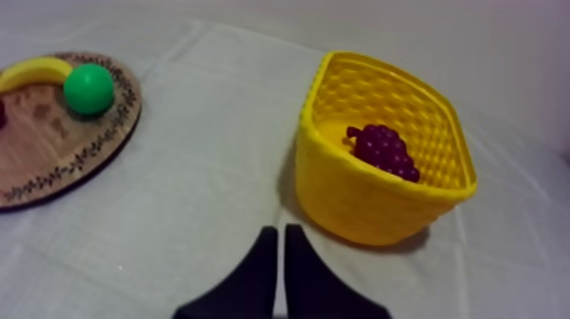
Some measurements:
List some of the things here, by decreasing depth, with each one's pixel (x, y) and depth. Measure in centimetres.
dark red toy fruit: [381, 147], 36.7 cm
yellow toy banana: [45, 69], 35.0 cm
green ball: [88, 90], 31.4 cm
round wooden board: [46, 151], 29.1 cm
yellow basket: [355, 201], 27.3 cm

